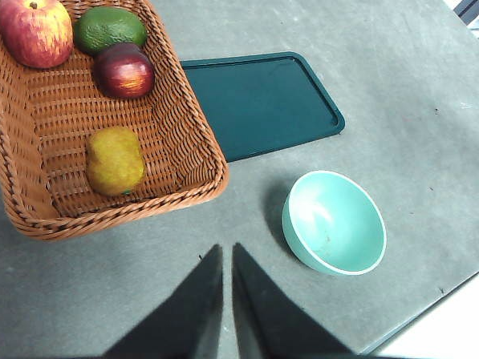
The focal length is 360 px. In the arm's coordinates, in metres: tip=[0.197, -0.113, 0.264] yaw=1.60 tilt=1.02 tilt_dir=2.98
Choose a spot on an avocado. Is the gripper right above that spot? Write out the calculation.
Avocado: at (108, 28)
Going straight down, the gripper lands: below the picture
Offset right in the picture ≈ -0.093 m
Offset up in the picture ≈ 0.322 m
Picture right, in the arm's axes = (cos(yaw), sin(yaw)) = (cos(1.60), sin(1.60)) = (-0.029, 1.000)
Picture up, in the arm's axes = (-sin(yaw), cos(yaw)) = (-1.000, -0.029)
Move = offset right × picture right + offset up × picture up = -0.093 × (-0.029, 1.000) + 0.322 × (-1.000, -0.029) = (-0.319, -0.102) m
New position = tip + move = (0.197, -0.113) + (-0.319, -0.102) = (-0.122, -0.215) m
Length of the move = √((-0.319)² + (-0.102)²) = 0.335 m
Lined up (within 0.02 m)? 0.335 ≥ 0.02, so no
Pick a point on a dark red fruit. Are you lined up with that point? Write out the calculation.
Dark red fruit: at (126, 69)
Going straight down, the gripper lands: below the picture
Offset right in the picture ≈ -0.064 m
Offset up in the picture ≈ 0.266 m
Picture right, in the arm's axes = (cos(yaw), sin(yaw)) = (cos(1.60), sin(1.60)) = (-0.029, 1.000)
Picture up, in the arm's axes = (-sin(yaw), cos(yaw)) = (-1.000, -0.029)
Move = offset right × picture right + offset up × picture up = -0.064 × (-0.029, 1.000) + 0.266 × (-1.000, -0.029) = (-0.264, -0.072) m
New position = tip + move = (0.197, -0.113) + (-0.264, -0.072) = (-0.067, -0.185) m
Length of the move = √((-0.264)² + (-0.072)²) = 0.274 m
Lined up (within 0.02 m)? 0.274 ≥ 0.02, so no
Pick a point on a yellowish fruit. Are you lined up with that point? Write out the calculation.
Yellowish fruit: at (115, 160)
Going straight down, the gripper lands: below the picture
Offset right in the picture ≈ -0.055 m
Offset up in the picture ≈ 0.155 m
Picture right, in the arm's axes = (cos(yaw), sin(yaw)) = (cos(1.60), sin(1.60)) = (-0.029, 1.000)
Picture up, in the arm's axes = (-sin(yaw), cos(yaw)) = (-1.000, -0.029)
Move = offset right × picture right + offset up × picture up = -0.055 × (-0.029, 1.000) + 0.155 × (-1.000, -0.029) = (-0.153, -0.059) m
New position = tip + move = (0.197, -0.113) + (-0.153, -0.059) = (0.044, -0.172) m
Length of the move = √((-0.153)² + (-0.059)²) = 0.164 m
Lined up (within 0.02 m)? 0.164 ≥ 0.02, so no
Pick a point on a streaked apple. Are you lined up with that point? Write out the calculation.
Streaked apple: at (34, 28)
Going straight down, the gripper lands: below the picture
Offset right in the picture ≈ -0.156 m
Offset up in the picture ≈ 0.278 m
Picture right, in the arm's axes = (cos(yaw), sin(yaw)) = (cos(1.60), sin(1.60)) = (-0.029, 1.000)
Picture up, in the arm's axes = (-sin(yaw), cos(yaw)) = (-1.000, -0.029)
Move = offset right × picture right + offset up × picture up = -0.156 × (-0.029, 1.000) + 0.278 × (-1.000, -0.029) = (-0.273, -0.164) m
New position = tip + move = (0.197, -0.113) + (-0.273, -0.164) = (-0.076, -0.277) m
Length of the move = √((-0.273)² + (-0.164)²) = 0.318 m
Lined up (within 0.02 m)? 0.318 ≥ 0.02, so no
